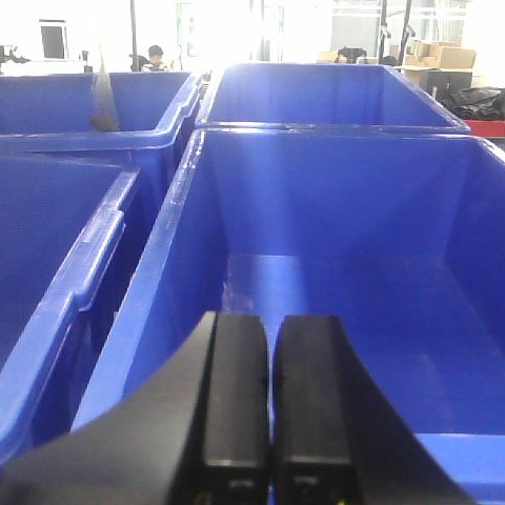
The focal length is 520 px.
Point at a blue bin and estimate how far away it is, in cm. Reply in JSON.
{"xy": [254, 95], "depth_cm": 103.7}
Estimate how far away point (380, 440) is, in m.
0.07
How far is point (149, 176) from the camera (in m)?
0.53
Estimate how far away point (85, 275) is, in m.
0.34
